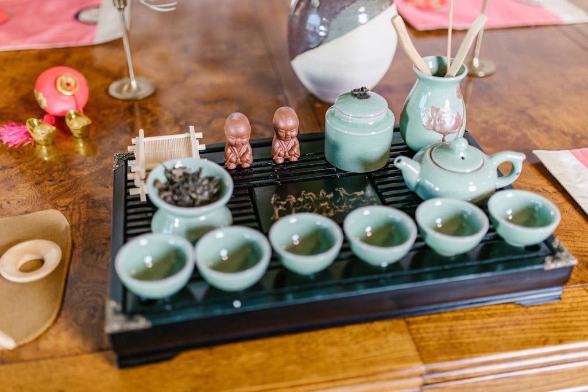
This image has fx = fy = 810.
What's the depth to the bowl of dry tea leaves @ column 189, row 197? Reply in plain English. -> The depth at the bowl of dry tea leaves @ column 189, row 197 is 0.710 m.
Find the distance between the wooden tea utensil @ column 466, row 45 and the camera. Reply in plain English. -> From the viewpoint of this photo, the wooden tea utensil @ column 466, row 45 is 0.768 m away.
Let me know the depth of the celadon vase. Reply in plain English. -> Along the camera's viewing axis, the celadon vase is 0.821 m out.
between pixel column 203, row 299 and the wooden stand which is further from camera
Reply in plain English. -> Checking pixel column 203, row 299 against the wooden stand, the farther from the camera turns out to be the wooden stand.
